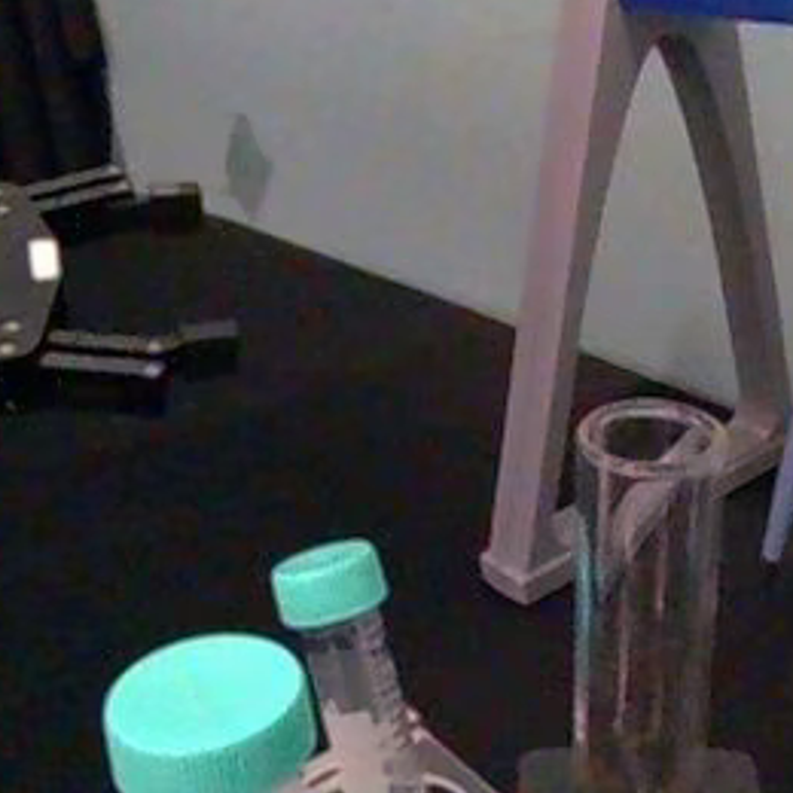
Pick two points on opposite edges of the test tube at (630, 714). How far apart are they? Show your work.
True size ≈ 1.5 cm
Edge pixels: (574, 714), (705, 716)
Size in pixels = √((705 - 574)² + (716 - 714)²) = 131 px
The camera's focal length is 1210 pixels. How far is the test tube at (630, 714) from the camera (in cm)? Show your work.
Depth = focal length × true size / size in pixels = 1210 × 1.5 / 131 = 13.9 cm
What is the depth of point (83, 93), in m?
0.962
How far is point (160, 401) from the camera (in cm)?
37.1
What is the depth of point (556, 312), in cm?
40.1
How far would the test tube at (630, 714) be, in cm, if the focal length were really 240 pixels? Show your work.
Depth = focal length × true size / size in pixels = 240 × 1.5 / 131 = 2.7 cm
